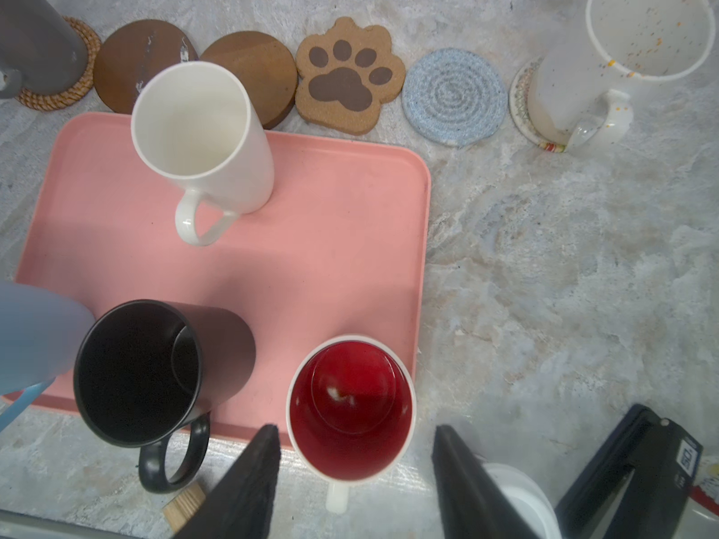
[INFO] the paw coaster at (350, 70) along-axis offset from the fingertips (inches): 12
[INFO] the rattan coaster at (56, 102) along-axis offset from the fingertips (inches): 12
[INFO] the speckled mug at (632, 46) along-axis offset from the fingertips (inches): 10
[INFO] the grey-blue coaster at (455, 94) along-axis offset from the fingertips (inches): 12
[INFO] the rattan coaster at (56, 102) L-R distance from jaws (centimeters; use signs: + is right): -31
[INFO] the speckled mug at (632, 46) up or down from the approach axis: up
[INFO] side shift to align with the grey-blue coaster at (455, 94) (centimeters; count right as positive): +11
